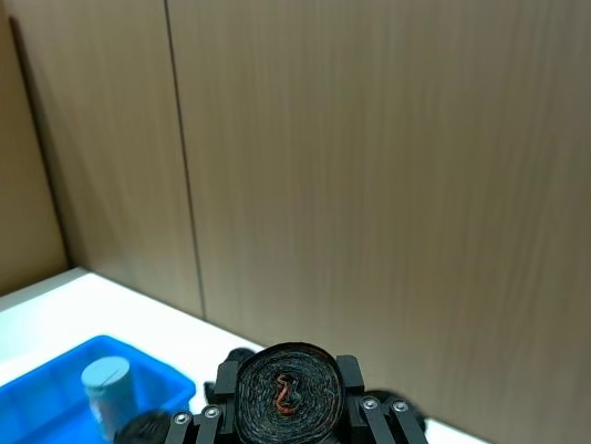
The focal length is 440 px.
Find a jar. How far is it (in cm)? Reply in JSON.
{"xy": [105, 392], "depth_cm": 44.1}
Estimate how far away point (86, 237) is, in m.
0.842
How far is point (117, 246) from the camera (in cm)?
78.5
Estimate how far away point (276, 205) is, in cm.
53.1
